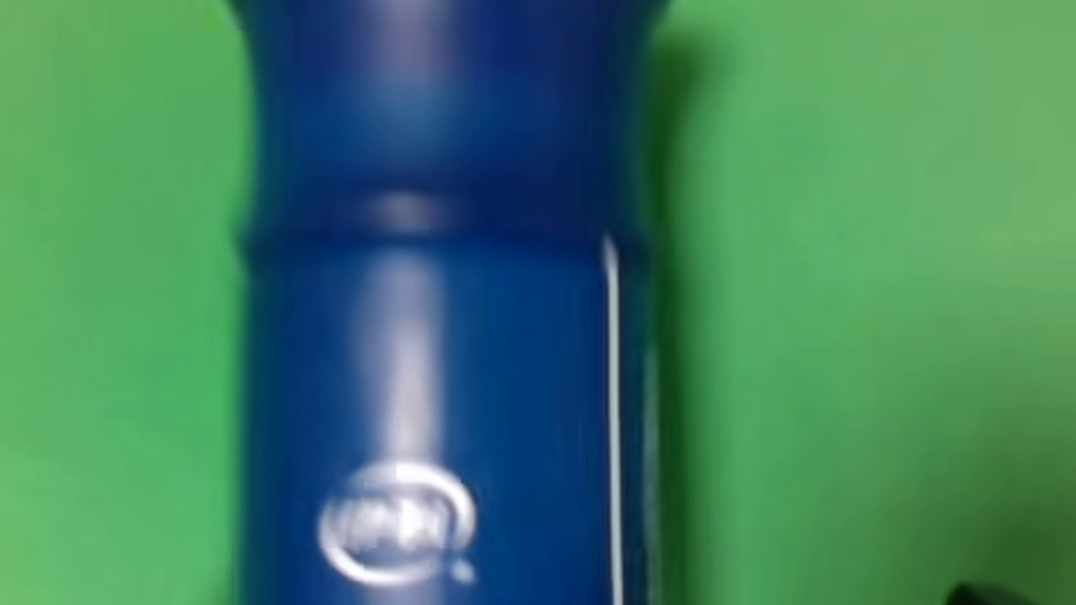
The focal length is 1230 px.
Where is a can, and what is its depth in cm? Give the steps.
Location: (445, 427)
Edges: (243, 386), (650, 386)
Size in pixels = 650 - 243 = 407 px
Real size ~ 4.4 cm
Distance from the camera = focal length * real size / size in pixels = 1230 * 4.4 / 407 = 13.3 cm
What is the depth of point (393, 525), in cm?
12.1
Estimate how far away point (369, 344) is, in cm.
12.3
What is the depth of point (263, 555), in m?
0.127
